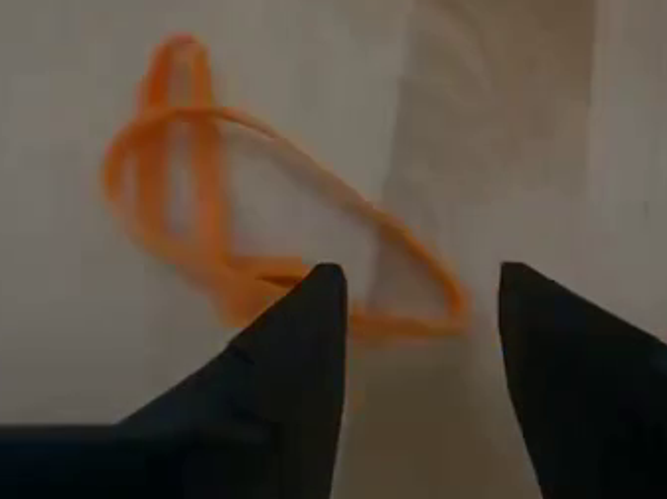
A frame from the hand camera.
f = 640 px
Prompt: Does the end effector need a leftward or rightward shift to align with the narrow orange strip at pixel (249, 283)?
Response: left

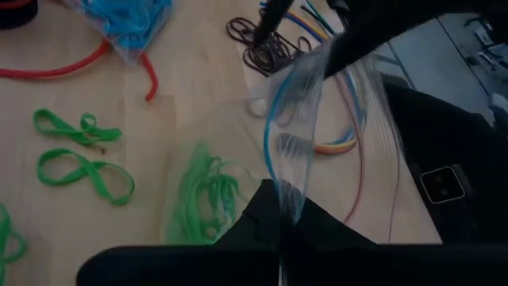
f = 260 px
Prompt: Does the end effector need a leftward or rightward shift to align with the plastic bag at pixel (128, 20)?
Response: left

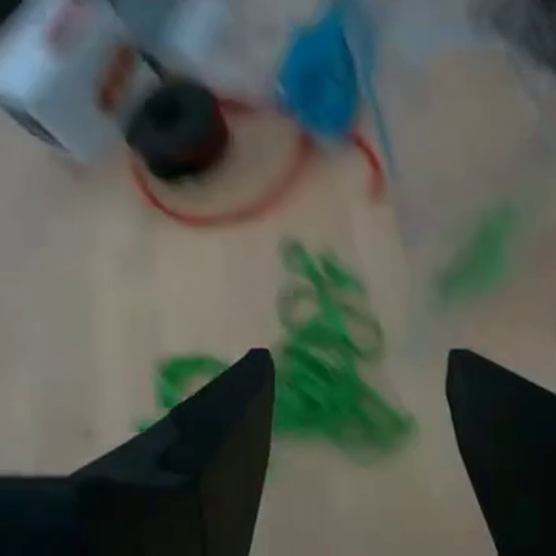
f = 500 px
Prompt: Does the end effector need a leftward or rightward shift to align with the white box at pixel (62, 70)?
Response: left

